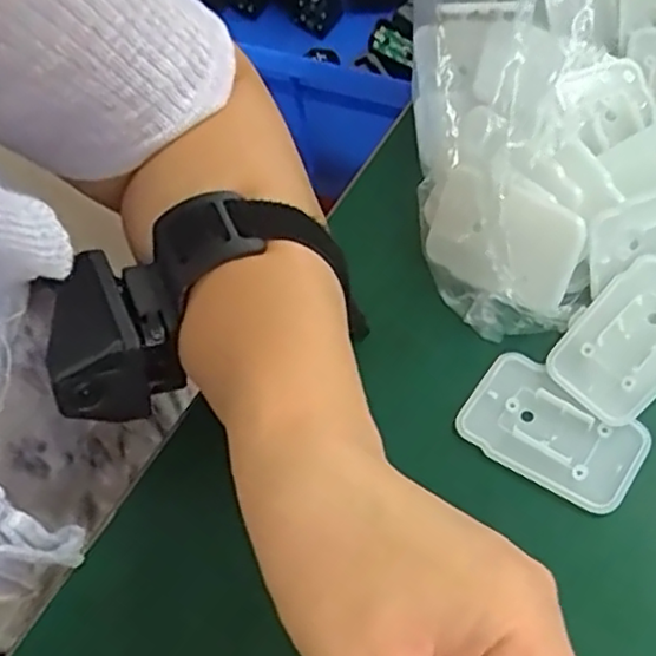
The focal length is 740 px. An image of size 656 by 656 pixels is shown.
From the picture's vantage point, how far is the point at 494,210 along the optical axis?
0.274 m

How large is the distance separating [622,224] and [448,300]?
0.255 ft

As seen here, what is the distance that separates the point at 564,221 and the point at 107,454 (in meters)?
0.218

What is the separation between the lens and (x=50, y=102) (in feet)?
0.868

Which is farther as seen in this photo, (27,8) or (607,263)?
(607,263)

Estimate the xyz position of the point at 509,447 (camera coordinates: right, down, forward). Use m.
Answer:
(0.071, 0.046, 0.273)

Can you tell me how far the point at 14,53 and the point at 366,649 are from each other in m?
0.197

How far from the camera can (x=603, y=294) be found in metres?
0.291

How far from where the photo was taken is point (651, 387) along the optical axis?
0.878 ft

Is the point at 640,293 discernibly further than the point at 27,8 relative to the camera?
Yes

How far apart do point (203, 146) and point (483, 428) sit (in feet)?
0.491

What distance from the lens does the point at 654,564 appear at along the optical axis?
246 millimetres

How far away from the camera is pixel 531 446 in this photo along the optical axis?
0.889 feet

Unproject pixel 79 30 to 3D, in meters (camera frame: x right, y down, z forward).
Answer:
(-0.072, -0.090, 0.251)

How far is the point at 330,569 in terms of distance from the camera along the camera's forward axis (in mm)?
174

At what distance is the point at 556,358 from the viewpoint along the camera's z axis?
28.5cm

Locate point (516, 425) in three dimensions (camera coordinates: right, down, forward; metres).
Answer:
(0.075, 0.038, 0.278)

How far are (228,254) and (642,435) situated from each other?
0.166m

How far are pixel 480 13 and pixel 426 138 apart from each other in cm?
6.8

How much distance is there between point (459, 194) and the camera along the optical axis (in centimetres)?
30.8
